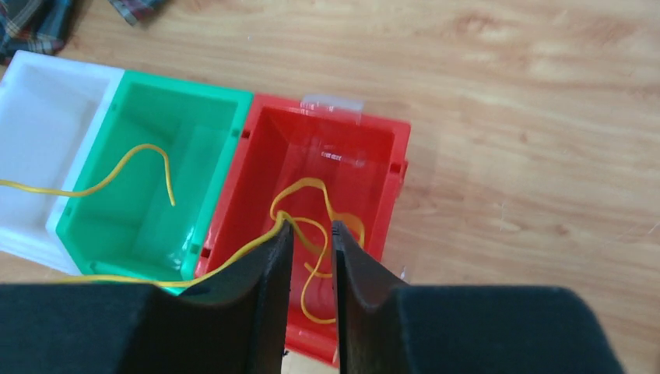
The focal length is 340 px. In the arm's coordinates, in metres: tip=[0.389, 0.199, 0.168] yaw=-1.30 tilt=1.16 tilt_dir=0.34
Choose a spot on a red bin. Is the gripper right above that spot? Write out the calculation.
Red bin: pixel (331, 144)
Where the gripper would land: (347, 257)
Error right in the image ≈ -0.010 m
Error up in the image ≈ 0.094 m
Image right, in the arm's axes = (cos(yaw), sin(yaw)) = (cos(-1.30), sin(-1.30)) = (0.267, -0.964)
Image up, in the arm's axes = (-sin(yaw), cos(yaw)) = (0.964, 0.267)
Move = error right × image right + error up × image up = -0.010 × (0.267, -0.964) + 0.094 × (0.964, 0.267) = (0.088, 0.035) m
New position = tip + move = (0.389, 0.199) + (0.088, 0.035) = (0.477, 0.234) m
Length of the move = √(0.088² + 0.035²) = 0.095 m
Lined up (within 0.02 m)? 0.095 ≥ 0.02, so no
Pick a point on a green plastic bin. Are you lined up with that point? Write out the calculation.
Green plastic bin: pixel (129, 235)
Where the gripper would land: (347, 257)
Error right in the image ≈ -0.204 m
Error up in the image ≈ 0.019 m
Image right, in the arm's axes = (cos(yaw), sin(yaw)) = (cos(-1.30), sin(-1.30)) = (0.267, -0.964)
Image up, in the arm's axes = (-sin(yaw), cos(yaw)) = (0.964, 0.267)
Move = error right × image right + error up × image up = -0.204 × (0.267, -0.964) + 0.019 × (0.964, 0.267) = (-0.036, 0.202) m
New position = tip + move = (0.389, 0.199) + (-0.036, 0.202) = (0.353, 0.401) m
Length of the move = √((-0.036)² + 0.202²) = 0.205 m
Lined up (within 0.02 m)? 0.205 ≥ 0.02, so no
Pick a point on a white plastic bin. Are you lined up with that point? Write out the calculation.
White plastic bin: pixel (56, 89)
Where the gripper would land: (347, 257)
Error right in the image ≈ -0.287 m
Error up in the image ≈ 0.162 m
Image right, in the arm's axes = (cos(yaw), sin(yaw)) = (cos(-1.30), sin(-1.30)) = (0.267, -0.964)
Image up, in the arm's axes = (-sin(yaw), cos(yaw)) = (0.964, 0.267)
Move = error right × image right + error up × image up = -0.287 × (0.267, -0.964) + 0.162 × (0.964, 0.267) = (0.080, 0.320) m
New position = tip + move = (0.389, 0.199) + (0.080, 0.320) = (0.469, 0.519) m
Length of the move = √(0.080² + 0.320²) = 0.330 m
Lined up (within 0.02 m)? 0.330 ≥ 0.02, so no
